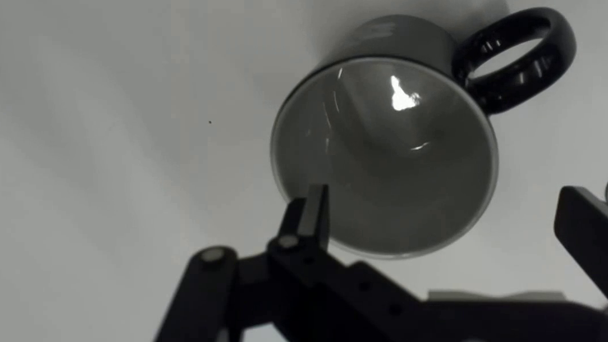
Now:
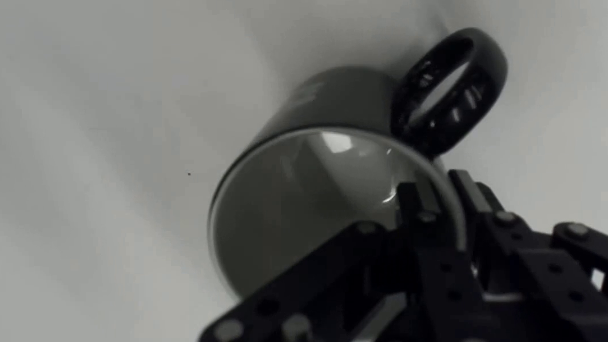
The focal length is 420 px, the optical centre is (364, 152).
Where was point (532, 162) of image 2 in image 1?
[532, 132]
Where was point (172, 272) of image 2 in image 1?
[184, 214]
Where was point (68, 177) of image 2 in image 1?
[90, 116]
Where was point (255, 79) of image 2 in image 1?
[279, 34]
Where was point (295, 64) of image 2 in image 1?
[319, 22]
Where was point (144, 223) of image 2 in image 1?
[161, 166]
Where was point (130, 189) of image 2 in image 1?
[150, 131]
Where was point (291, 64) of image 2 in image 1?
[314, 21]
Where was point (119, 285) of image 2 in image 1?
[132, 223]
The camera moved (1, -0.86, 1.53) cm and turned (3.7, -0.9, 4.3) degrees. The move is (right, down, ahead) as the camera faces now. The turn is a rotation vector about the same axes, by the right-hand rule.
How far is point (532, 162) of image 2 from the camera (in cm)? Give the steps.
Match in image 1: (532, 132)
Lens distortion: small
Corrected for the turn = (532, 132) rotated by (-3.7, 0.9, -4.3) degrees = (538, 146)
Parallax in y = 146 - 162 = -16 px
Pixels from centre = 146 - 152 = -6 px
Depth = (focal length * move down - pixels from centre * move ahead) / parallax = (420 * (-0.86) - (-6) * 1.53) / (-16) = (-361.2 - (-9.18)) / (-16) = -352.02 / (-16) = 22.0 cm
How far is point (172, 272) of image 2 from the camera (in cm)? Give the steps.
Match in image 1: (184, 214)
Lens distortion: small
Corrected for the turn = (184, 214) rotated by (-3.7, 0.9, -4.3) degrees = (196, 255)
Parallax in x = 196 - 172 = 24 px
Pixels from centre = 196 - 364 = -168 px
Depth = (focal length * move right - pixels from centre * move ahead) / parallax = (420 * 1 - (-168) * 1.53) / 24 = (420 - (-257.04)) / 24 = 677.04 / 24 = 28.2 cm
